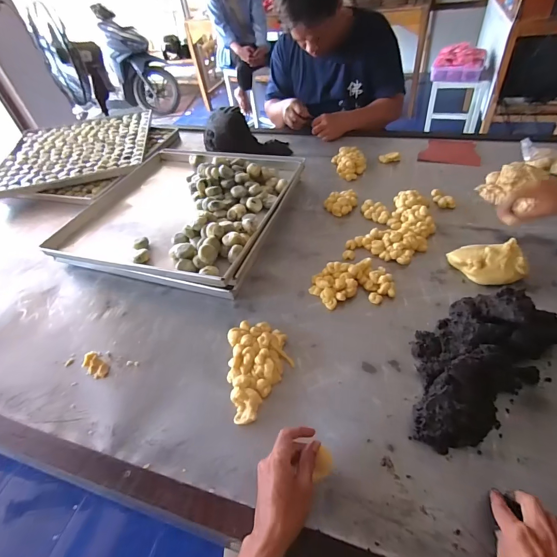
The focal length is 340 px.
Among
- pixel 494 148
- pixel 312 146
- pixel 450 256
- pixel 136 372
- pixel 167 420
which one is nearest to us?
pixel 167 420

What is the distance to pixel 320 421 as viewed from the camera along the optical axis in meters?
0.529

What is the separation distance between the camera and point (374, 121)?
127.7cm

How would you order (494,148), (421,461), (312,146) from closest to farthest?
(421,461) → (494,148) → (312,146)

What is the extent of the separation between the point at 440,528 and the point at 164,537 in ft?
3.068

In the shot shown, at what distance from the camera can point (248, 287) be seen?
753 millimetres

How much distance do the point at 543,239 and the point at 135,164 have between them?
1160 millimetres

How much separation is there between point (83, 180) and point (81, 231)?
1.038 feet

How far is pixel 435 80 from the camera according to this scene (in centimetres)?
205.2

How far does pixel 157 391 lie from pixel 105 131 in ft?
3.899

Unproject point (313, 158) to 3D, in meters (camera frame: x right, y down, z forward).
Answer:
(0.117, -0.402, 1.128)

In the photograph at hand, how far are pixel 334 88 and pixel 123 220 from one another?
36.02 inches

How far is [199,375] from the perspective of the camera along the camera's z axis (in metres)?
0.618

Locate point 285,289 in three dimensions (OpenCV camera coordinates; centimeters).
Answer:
(1.5, 2.3, 73.7)

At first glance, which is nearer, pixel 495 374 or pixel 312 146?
pixel 495 374

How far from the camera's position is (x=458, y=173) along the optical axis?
0.964 m

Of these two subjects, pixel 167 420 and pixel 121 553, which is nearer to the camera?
pixel 167 420

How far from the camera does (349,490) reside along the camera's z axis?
45.9 cm

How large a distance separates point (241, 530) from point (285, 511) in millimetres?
93

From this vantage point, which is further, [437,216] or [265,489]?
[437,216]

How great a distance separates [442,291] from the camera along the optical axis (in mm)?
676

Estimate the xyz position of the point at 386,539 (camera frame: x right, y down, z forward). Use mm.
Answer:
(134, 323, 425)

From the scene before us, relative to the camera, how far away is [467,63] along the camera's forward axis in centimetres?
192.6
